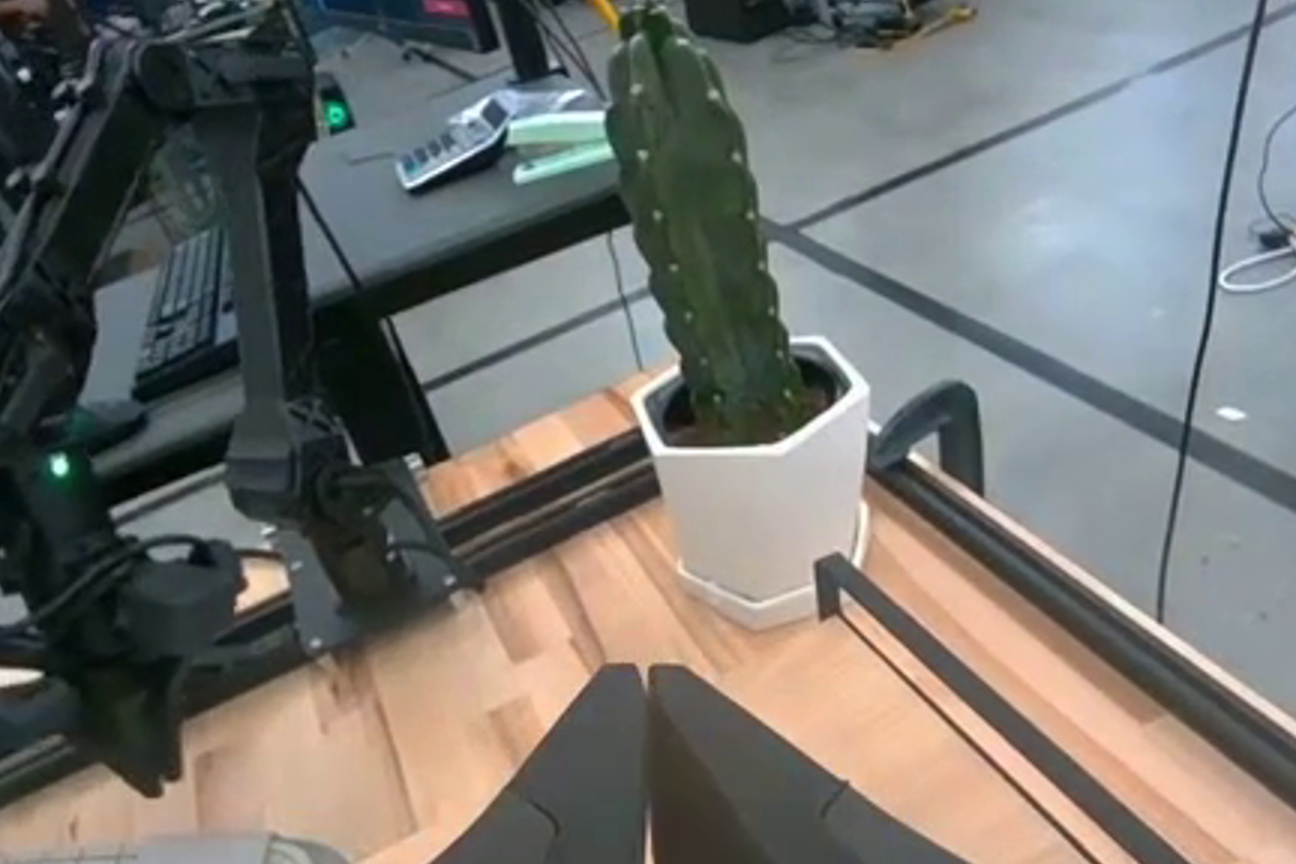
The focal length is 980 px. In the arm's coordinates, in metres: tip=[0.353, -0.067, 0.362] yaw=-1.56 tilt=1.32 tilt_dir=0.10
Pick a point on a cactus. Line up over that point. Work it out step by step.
Cactus: at (673, 127)
Where the gripper would land: below the image
Offset right in the image ≈ 0.027 m
Offset up in the image ≈ 0.423 m
Image right, in the arm's axes = (cos(yaw), sin(yaw)) = (cos(-1.56), sin(-1.56)) = (0.011, -1.000)
Image up, in the arm's axes = (-sin(yaw), cos(yaw)) = (1.000, 0.011)
Move = offset right × image right + offset up × image up = 0.027 × (0.011, -1.000) + 0.423 × (1.000, 0.011) = (0.423, -0.022) m
Goal = tip + move = (0.353, -0.067) + (0.423, -0.022) = (0.776, -0.089) m
Distance to move = √(0.423² + (-0.022)²) = 0.424 m
Lined up before the move (within 0.02 m)? 0.424 ≥ 0.02, so no
